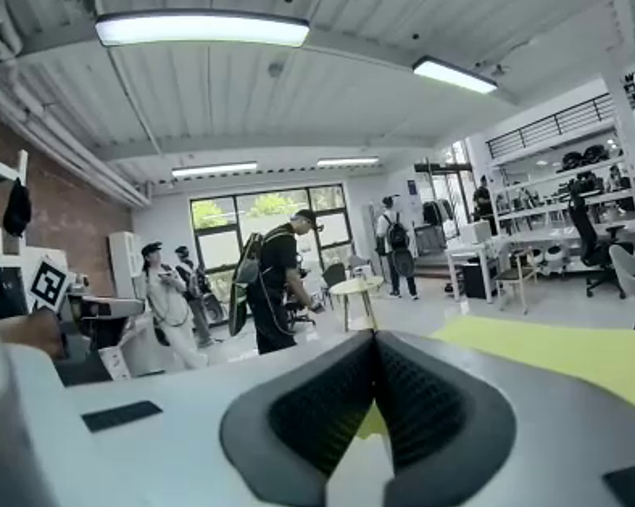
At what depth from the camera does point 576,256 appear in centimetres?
272.2

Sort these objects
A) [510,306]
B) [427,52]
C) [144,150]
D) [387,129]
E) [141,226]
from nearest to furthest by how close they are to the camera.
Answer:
[427,52] < [510,306] < [144,150] < [387,129] < [141,226]

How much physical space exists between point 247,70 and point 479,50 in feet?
9.21

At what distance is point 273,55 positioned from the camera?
2.06 meters

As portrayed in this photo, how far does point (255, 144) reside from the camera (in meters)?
3.81

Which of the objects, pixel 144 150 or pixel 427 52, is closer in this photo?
pixel 427 52

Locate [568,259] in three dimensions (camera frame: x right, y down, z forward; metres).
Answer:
(3.950, 0.278, 2.726)

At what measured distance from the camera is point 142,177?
15.775 ft

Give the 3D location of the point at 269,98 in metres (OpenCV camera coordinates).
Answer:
(-0.699, -1.981, 2.866)

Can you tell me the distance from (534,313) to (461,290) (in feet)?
5.23

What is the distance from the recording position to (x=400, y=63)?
2.00m

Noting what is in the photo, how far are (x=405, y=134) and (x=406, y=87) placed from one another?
189.4 centimetres

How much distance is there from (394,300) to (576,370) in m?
4.43

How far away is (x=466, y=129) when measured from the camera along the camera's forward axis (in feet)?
13.66

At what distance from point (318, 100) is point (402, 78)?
120.9 centimetres

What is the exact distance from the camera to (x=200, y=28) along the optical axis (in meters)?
1.16

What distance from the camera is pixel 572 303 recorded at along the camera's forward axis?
6.770ft

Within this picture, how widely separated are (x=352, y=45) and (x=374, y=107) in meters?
1.67

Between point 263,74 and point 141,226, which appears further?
point 141,226

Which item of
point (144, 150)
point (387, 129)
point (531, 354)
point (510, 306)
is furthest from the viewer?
point (387, 129)

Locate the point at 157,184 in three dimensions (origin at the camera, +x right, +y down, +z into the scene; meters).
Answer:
(-3.867, -1.495, 5.407)

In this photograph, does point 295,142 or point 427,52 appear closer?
point 427,52

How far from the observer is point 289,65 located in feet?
7.36
